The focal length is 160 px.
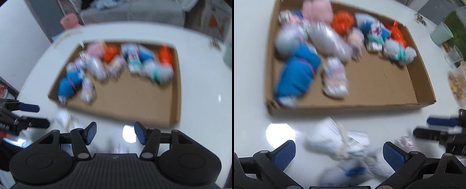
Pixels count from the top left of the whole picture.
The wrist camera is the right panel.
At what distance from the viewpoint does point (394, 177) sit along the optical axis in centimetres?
6.7

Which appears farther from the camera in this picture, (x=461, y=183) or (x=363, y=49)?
(x=363, y=49)

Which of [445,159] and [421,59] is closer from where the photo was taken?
[445,159]

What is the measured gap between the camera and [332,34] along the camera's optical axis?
24.5cm

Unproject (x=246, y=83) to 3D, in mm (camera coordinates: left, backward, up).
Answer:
(144, -180, 18)

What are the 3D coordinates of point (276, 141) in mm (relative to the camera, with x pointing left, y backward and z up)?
(94, -175, -59)

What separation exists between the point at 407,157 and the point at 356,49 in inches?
8.37

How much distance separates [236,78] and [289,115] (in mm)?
98

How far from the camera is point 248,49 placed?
0.644 feet

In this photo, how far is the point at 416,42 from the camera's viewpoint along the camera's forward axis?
0.413m

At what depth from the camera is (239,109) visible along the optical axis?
0.542 feet

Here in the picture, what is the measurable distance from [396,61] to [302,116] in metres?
0.241

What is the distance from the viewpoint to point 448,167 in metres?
0.074

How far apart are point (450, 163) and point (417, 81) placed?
0.905ft

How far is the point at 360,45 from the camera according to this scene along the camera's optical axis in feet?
0.895

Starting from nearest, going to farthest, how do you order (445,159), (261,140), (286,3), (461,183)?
(461,183) < (445,159) < (261,140) < (286,3)

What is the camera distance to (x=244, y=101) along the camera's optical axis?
0.564 ft
